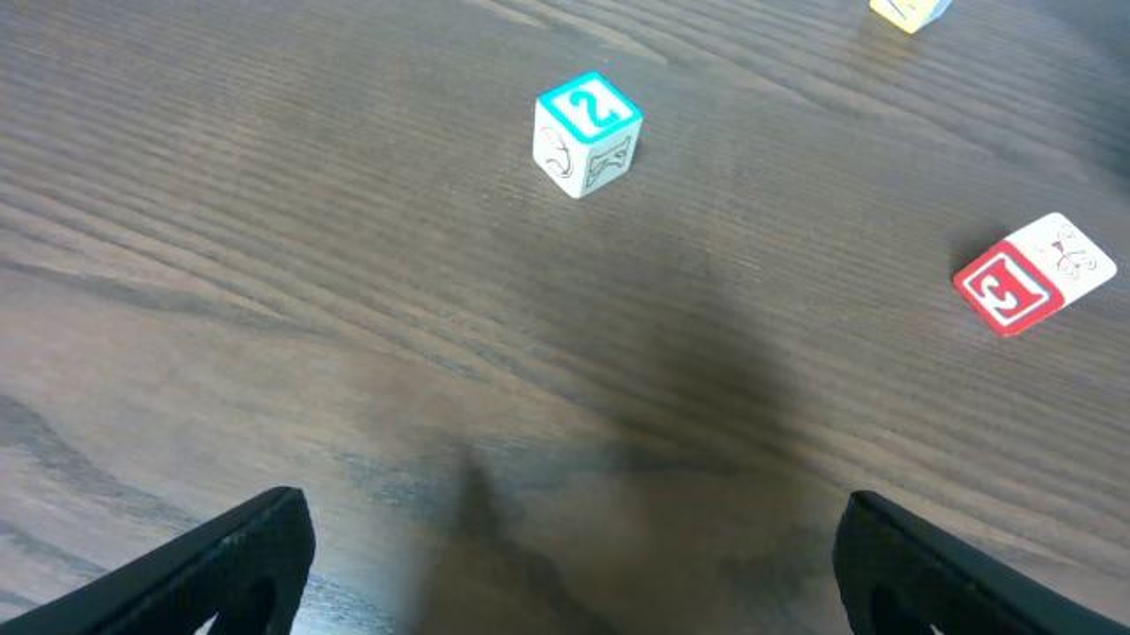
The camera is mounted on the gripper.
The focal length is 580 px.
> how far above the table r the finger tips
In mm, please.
The tool tip's height over the table is 80 millimetres.
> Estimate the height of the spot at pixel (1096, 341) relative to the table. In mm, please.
Relative to the table, the height of the spot at pixel (1096, 341) is 0 millimetres.
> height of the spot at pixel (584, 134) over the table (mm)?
Measured up from the table, the spot at pixel (584, 134) is at 30 millimetres.
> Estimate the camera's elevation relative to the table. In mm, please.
The lens's height over the table is 179 millimetres.
